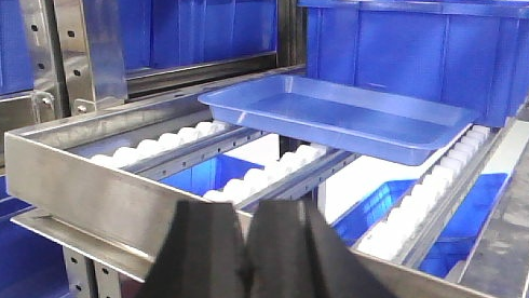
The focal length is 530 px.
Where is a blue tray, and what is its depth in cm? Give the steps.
Location: (342, 117)
Edges: (219, 89), (452, 140)
Size in pixels = sqrt((452 - 219)^2 + (140 - 89)^2) = 239 px
Actual size: about 32.8 cm
Depth = focal length * actual size / size in pixels = 530 * 32.8 / 239 = 72.7 cm
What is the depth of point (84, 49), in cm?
66.4
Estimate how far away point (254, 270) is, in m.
0.091
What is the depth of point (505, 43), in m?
0.719
